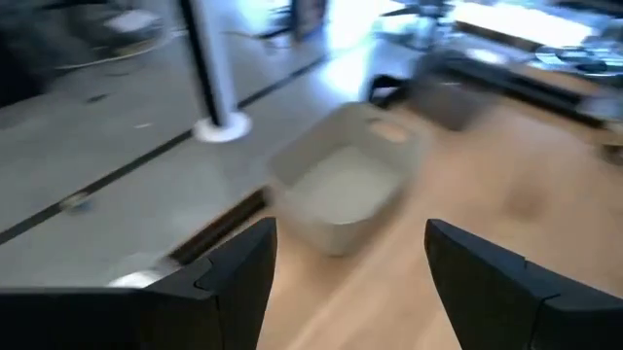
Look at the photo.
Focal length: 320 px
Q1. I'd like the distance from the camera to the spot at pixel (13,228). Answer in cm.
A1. Approximately 138.5 centimeters.

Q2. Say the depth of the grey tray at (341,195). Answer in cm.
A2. Approximately 44.3 centimeters.

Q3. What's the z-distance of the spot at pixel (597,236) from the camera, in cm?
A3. About 40.1 centimeters.

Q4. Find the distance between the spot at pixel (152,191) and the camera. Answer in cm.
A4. It's 154.9 centimeters away.

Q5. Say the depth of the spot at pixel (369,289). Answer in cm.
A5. The camera is 35.0 centimeters from the spot at pixel (369,289).

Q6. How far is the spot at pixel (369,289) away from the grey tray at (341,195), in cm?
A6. It's about 13.8 centimeters.

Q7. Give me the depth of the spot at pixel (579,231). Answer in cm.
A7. 40.7 centimeters or so.

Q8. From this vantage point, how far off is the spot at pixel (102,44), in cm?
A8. 252.7 centimeters or so.

